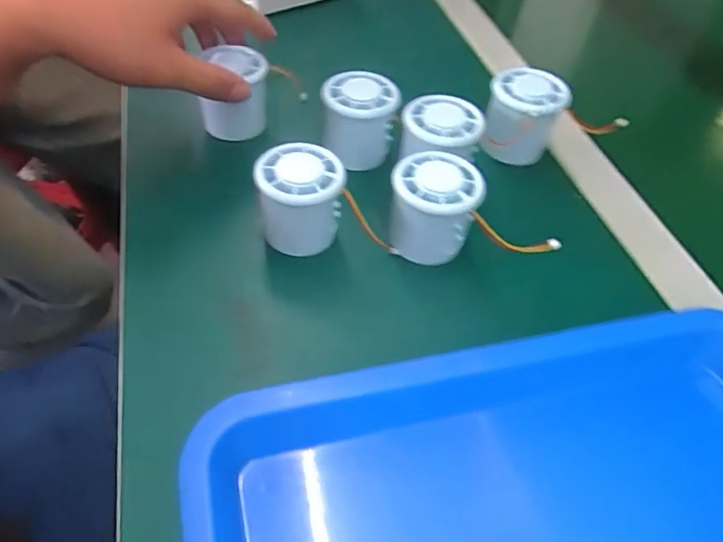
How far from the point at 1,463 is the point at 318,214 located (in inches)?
11.46

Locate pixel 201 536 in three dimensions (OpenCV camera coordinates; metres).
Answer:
(-0.074, 0.123, 0.250)

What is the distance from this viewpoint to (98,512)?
38.8cm

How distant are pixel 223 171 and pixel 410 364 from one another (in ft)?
0.835

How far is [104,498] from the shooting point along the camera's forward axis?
0.393m

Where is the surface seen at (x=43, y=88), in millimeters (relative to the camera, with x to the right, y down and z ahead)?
(-480, -277, 803)

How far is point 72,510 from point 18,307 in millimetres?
539

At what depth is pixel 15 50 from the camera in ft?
1.007

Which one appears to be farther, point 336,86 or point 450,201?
point 336,86

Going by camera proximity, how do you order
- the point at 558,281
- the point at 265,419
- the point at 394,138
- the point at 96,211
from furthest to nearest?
the point at 96,211
the point at 394,138
the point at 558,281
the point at 265,419

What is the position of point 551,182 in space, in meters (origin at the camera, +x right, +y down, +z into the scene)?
(0.152, -0.071, 0.452)

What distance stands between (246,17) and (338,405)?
0.936ft

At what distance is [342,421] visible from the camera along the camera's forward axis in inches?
11.24

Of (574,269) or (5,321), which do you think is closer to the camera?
(574,269)

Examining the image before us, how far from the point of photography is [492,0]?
1.361m

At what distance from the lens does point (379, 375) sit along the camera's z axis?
0.947 ft

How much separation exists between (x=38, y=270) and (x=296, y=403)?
2.221 feet

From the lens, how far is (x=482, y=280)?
1.277ft

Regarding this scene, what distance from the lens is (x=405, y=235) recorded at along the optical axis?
374 millimetres

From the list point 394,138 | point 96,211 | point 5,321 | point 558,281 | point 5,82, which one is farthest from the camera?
point 96,211

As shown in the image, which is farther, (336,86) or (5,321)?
(5,321)

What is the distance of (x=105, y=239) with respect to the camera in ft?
3.722

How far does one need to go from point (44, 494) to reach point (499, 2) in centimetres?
139.7
